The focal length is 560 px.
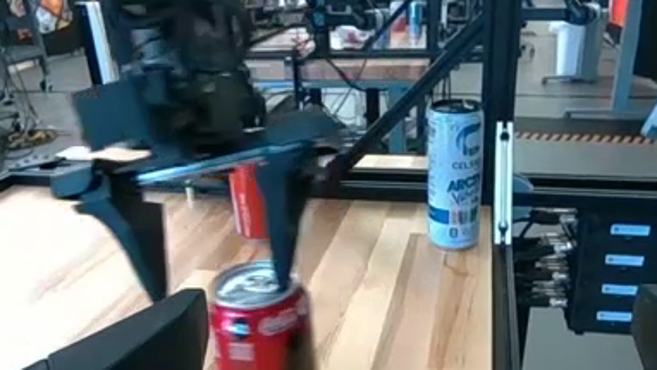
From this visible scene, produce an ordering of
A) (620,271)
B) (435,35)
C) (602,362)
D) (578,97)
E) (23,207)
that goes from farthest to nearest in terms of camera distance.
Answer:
(578,97), (435,35), (602,362), (23,207), (620,271)

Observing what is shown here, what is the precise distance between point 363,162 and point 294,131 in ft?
1.773

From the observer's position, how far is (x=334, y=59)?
192.1 cm

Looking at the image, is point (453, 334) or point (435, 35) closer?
point (453, 334)

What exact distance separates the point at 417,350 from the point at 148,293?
221mm

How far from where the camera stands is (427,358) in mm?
448

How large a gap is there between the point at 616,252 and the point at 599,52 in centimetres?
442.5

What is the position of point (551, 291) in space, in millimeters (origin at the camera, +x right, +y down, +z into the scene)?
(312, 149, 752)

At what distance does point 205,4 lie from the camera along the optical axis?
31.8 cm

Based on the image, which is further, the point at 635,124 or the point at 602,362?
the point at 635,124

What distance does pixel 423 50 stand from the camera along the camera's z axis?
1.901m

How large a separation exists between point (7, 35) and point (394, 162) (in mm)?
4984

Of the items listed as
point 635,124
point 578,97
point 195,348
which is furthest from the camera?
point 578,97

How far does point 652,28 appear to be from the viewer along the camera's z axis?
12.415 feet

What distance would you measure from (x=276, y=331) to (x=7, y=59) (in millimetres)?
5077

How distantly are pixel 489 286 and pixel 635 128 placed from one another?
3435 millimetres

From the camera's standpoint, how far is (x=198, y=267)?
61.7 cm

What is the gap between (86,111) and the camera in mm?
297

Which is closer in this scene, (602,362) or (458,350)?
(458,350)

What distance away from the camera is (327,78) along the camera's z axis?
1.888 m

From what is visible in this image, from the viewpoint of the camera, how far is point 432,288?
0.546 metres

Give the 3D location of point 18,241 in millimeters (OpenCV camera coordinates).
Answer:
(-383, 71, 711)

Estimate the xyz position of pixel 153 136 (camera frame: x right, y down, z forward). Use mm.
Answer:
(-90, -25, 298)
